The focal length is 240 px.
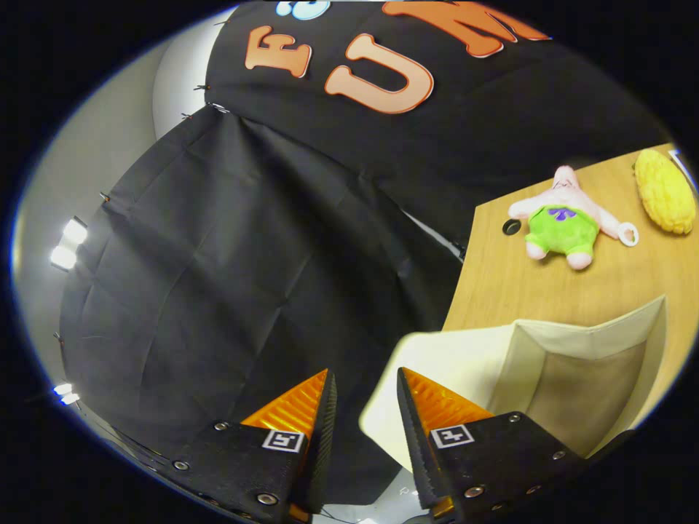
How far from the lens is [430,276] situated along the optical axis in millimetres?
976

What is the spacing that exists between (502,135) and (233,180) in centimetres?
95.6

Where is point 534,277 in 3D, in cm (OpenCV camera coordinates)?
(36.4, 3.1, 37.0)

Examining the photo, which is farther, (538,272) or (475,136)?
(475,136)

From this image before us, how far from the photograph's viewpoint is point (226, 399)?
0.655m

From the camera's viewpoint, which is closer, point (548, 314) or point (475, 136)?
point (548, 314)

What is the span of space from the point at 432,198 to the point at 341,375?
88.5 cm

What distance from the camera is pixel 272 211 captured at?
83.0cm

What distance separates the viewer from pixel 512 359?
0.633 feet

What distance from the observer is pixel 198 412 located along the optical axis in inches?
23.28

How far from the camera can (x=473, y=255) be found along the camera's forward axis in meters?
0.585

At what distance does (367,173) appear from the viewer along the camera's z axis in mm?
939

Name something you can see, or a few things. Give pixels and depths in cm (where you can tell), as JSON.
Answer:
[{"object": "wooden table", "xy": [510, 283], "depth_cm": 42.4}, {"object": "small white ring", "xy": [628, 235]}, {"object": "yellow corn-shaped toy", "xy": [665, 190]}, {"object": "cream storage box", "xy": [626, 327]}]

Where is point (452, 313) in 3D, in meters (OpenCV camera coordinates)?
(0.251, 0.143, 0.533)

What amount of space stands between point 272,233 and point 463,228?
81.1 centimetres

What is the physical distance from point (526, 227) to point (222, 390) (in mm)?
1109

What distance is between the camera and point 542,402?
0.202m

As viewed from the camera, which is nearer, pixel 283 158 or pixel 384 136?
pixel 384 136
